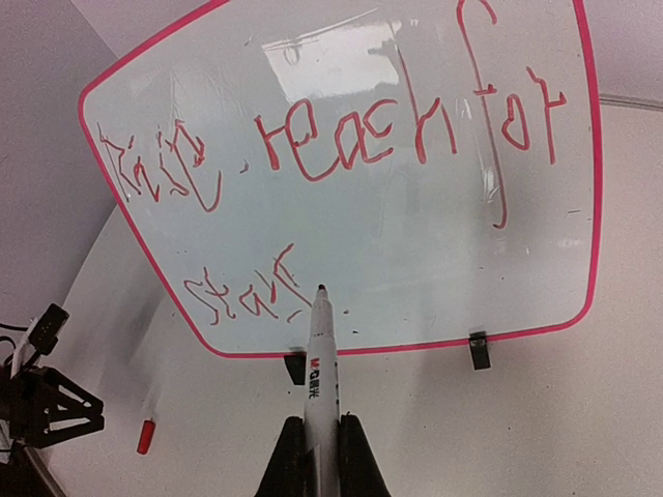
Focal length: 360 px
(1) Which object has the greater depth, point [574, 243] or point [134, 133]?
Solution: point [134, 133]
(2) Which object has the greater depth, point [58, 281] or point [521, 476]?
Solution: point [58, 281]
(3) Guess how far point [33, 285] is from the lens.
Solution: 20.8 in
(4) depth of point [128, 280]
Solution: 20.2 in
